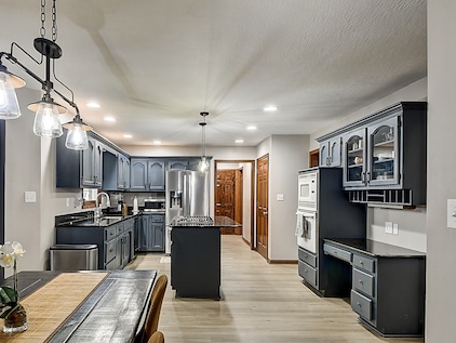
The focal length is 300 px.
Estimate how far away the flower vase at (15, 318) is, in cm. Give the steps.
Edges: (18, 304), (18, 332)
Physical span ≈ 12.5 cm
Span in the image = 332 − 304 = 28 px
Distance = focal length × physical span ÷ span in the image = 300 × 12.5 ÷ 28 = 133.9 cm
